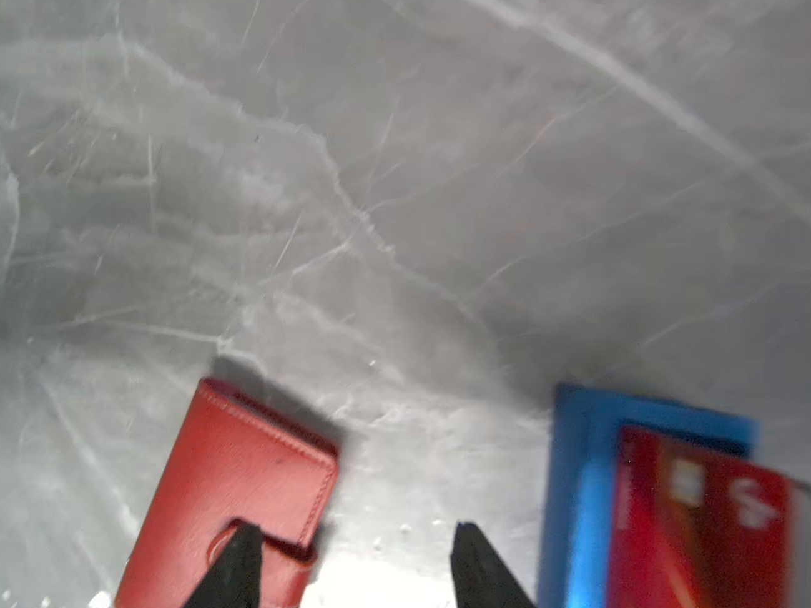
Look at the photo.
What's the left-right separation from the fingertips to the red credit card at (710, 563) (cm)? Approximately 9.7 centimeters right.
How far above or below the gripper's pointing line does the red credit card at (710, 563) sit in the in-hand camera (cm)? I'd say 1.9 centimeters down.
